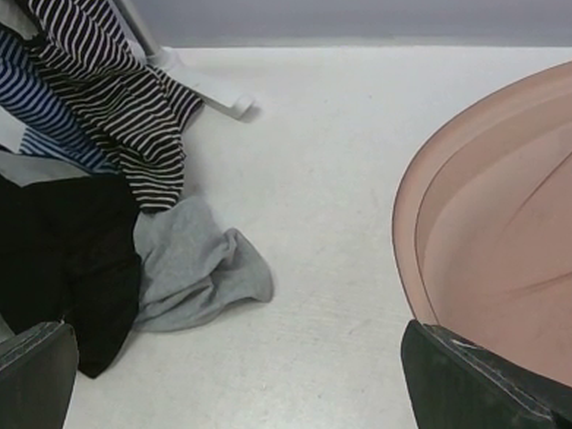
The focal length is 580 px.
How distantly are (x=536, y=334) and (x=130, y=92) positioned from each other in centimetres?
50.3

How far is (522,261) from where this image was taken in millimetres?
553

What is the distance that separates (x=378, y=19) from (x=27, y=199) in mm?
517

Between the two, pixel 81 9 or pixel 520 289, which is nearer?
pixel 520 289

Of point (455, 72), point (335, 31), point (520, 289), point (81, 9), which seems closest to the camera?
point (520, 289)

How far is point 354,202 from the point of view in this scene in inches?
25.44

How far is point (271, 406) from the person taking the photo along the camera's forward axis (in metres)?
0.525

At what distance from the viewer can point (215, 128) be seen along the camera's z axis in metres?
0.767

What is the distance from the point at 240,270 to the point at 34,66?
315mm

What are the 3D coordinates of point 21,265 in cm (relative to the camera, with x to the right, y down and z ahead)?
(-27.8, 5.3, 58.1)

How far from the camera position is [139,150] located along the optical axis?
0.670m

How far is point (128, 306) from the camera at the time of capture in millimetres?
584

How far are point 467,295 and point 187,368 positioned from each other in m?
0.278

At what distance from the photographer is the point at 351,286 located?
584mm

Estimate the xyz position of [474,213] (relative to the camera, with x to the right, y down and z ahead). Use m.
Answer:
(0.180, -0.001, 0.568)

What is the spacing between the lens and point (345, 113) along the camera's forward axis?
0.730m

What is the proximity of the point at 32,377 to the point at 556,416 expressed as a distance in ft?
0.318

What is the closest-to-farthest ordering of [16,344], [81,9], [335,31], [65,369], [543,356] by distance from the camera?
[16,344] < [65,369] < [543,356] < [81,9] < [335,31]

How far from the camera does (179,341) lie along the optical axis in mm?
584

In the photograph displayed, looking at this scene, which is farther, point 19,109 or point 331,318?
point 19,109

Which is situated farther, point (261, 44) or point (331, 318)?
point (261, 44)

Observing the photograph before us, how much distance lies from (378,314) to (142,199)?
0.290 metres

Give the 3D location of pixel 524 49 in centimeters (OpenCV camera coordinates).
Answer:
(28.7, -19.9, 73.2)
